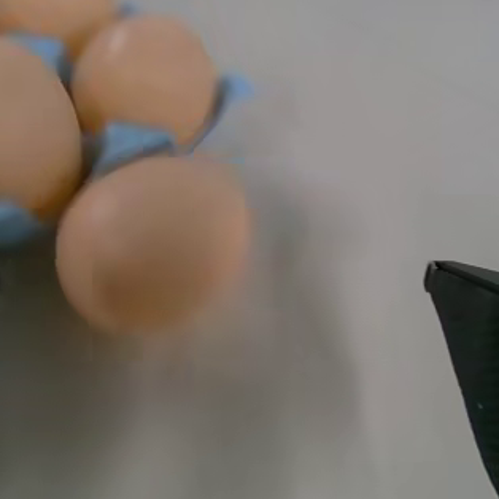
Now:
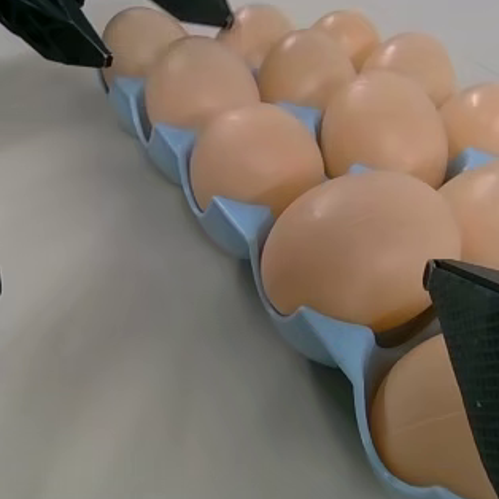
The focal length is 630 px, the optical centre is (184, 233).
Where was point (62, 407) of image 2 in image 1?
out of view
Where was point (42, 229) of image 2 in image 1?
out of view
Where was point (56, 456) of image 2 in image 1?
out of view
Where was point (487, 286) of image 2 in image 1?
on the gripper
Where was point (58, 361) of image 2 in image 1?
out of view
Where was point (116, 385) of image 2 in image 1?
out of view
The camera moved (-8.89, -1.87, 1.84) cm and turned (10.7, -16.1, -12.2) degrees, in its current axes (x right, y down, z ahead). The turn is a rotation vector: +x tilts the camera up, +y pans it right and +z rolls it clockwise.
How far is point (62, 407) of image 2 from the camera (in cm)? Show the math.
In image 1: out of view, so can't triangulate
Estimated depth ≈ 16.1 cm
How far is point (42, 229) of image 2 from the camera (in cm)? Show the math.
In image 1: out of view, so can't triangulate
Estimated depth ≈ 22.4 cm
